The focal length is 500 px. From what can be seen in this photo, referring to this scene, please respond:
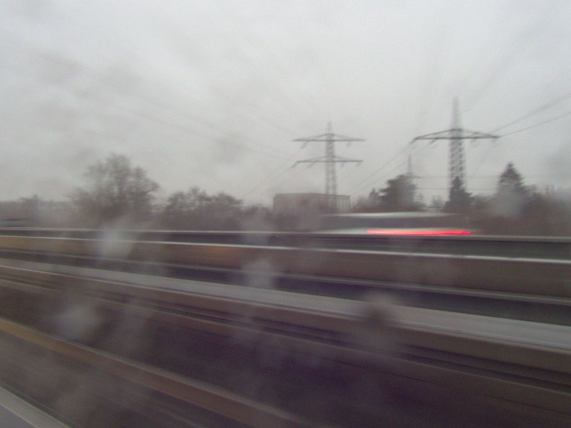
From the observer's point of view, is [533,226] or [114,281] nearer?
[533,226]

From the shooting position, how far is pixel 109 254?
551 centimetres

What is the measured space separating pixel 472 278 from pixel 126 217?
128ft

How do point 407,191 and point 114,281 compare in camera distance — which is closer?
point 407,191

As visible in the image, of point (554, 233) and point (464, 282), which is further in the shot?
point (554, 233)

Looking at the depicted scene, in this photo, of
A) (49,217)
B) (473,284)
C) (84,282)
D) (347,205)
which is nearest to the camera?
(473,284)

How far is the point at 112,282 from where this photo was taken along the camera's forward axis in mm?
10721

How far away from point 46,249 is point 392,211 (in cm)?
463

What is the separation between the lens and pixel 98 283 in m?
10.6

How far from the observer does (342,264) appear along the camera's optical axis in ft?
11.4

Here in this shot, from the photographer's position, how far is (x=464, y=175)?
3929 mm

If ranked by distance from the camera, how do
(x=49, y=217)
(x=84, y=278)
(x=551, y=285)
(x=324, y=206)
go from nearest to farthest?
1. (x=551, y=285)
2. (x=324, y=206)
3. (x=84, y=278)
4. (x=49, y=217)

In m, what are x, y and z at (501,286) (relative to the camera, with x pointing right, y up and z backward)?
(1.21, -0.40, -2.76)

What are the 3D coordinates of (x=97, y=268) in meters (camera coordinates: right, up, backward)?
(-3.13, -0.88, -8.28)

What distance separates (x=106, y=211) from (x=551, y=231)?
4255cm

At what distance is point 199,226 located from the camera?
107ft

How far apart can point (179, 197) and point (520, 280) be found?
61.9 metres

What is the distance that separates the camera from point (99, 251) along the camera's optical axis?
225 inches

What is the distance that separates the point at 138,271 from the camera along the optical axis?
7.60 m

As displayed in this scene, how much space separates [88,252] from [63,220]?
4384 cm

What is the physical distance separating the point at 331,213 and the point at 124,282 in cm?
684

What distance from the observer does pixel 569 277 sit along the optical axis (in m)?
2.55

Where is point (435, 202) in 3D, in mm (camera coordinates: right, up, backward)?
(1267, 95, -4167)
